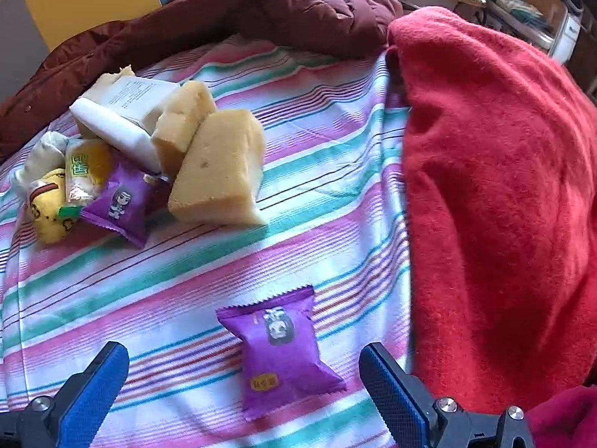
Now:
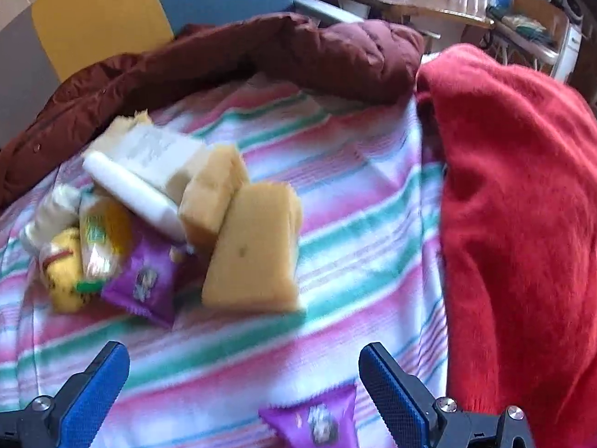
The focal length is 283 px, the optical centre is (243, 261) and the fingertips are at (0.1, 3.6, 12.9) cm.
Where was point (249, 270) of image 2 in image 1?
[209, 177]
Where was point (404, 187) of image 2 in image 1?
[367, 122]
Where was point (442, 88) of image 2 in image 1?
[404, 37]
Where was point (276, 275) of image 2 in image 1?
[233, 180]
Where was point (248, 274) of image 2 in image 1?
[209, 181]
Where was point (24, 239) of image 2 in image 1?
[14, 184]
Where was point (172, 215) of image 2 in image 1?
[146, 142]
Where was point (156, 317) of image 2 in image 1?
[130, 235]
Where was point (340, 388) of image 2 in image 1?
[298, 293]
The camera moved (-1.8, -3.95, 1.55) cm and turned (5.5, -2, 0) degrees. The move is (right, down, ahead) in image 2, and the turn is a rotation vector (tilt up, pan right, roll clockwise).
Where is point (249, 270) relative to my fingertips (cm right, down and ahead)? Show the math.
Match in image 1: (209, 177)
Lens distortion: small
Corrected for the turn = (209, 177) rotated by (-5.5, 2, 0) degrees = (220, 206)
Parallax in y = 206 − 270 = -64 px
Pixels from centre = 206 − 261 = -55 px
Depth = (focal length × move down − pixels from centre × move ahead) ÷ parallax = (283 × (-3.95) − (-55) × 1.55) ÷ (-64) = (-1117.85 − (-85.25)) ÷ (-64) = -1032.6 ÷ (-64) = 16.1 cm
Right of the camera = (x − centre x) × depth ÷ focal length = (249 − 243) × 16.1 ÷ 283 = 0.3 cm
Down from the camera = (y − centre y) × depth ÷ focal length = (270 − 261) × 16.1 ÷ 283 = 0.5 cm
From the fingertips = (right, down, depth) − fingertips = (0.3, 0.5, 16.1) − (0.1, 3.6, 12.9) = (0.2, -3.1, 3.2) cm
Between the fingers? no
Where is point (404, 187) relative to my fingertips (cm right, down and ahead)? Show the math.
Match in image 1: (367, 122)
Lens distortion: too large to triangulate
Estimated depth ≈ 20.1 cm
Right of the camera ≈ 13.4 cm
Down from the camera ≈ -6.1 cm
From the fingertips = (right, down, depth) − fingertips = (13.4, -6.1, 20.1) − (0.1, 3.6, 12.9) = (13.3, -9.7, 7.2) cm
Between the fingers? no
